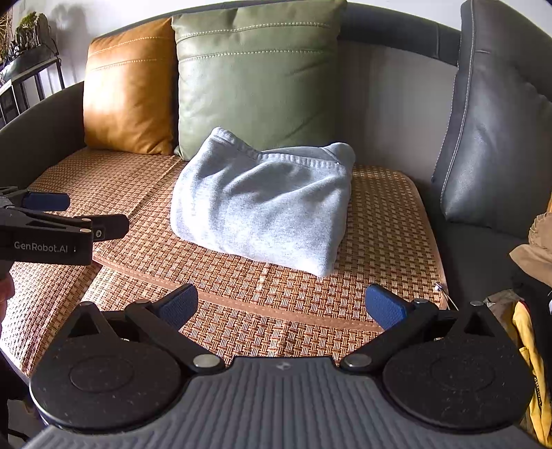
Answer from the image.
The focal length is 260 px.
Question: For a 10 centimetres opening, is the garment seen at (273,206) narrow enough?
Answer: no

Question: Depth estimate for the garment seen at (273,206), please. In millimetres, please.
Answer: about 311 millimetres

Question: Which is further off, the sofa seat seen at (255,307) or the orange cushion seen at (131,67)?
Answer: the orange cushion

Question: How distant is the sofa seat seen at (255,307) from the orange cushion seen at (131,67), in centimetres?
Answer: about 67.3 centimetres

